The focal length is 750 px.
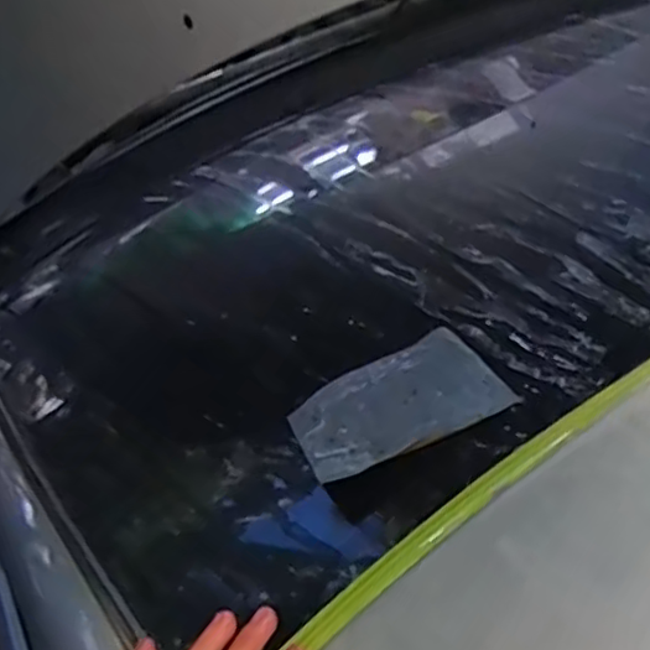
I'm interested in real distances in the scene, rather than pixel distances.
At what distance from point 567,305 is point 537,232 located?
11.6 cm

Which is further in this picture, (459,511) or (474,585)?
(459,511)

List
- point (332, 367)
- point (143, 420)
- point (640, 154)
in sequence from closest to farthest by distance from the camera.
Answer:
point (332, 367) < point (640, 154) < point (143, 420)

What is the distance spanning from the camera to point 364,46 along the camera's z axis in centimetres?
137.2

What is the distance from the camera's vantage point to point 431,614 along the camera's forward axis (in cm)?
38.3

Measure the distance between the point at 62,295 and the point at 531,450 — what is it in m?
1.176

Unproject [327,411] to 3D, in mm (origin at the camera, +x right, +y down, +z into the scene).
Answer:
(3, 63, 538)

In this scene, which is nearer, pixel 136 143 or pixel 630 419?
pixel 630 419

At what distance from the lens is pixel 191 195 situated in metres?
1.158

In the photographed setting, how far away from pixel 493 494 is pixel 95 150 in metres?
1.015

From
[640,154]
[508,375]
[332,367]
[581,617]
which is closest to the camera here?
[581,617]

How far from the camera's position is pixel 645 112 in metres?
0.763

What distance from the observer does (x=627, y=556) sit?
1.209 ft

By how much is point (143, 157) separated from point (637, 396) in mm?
989

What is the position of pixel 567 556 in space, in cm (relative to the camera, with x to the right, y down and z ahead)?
(12.9, 12.3, 37.8)

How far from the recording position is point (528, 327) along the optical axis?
53.5cm

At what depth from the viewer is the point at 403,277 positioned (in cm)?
64.8

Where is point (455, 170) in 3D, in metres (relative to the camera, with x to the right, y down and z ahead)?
(0.145, -0.167, 0.835)

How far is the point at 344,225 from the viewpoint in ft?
2.569

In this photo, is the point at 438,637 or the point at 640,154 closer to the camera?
the point at 438,637

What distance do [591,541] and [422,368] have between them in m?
0.195

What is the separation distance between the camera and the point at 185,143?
1252mm

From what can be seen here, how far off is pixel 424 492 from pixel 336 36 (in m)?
1.112
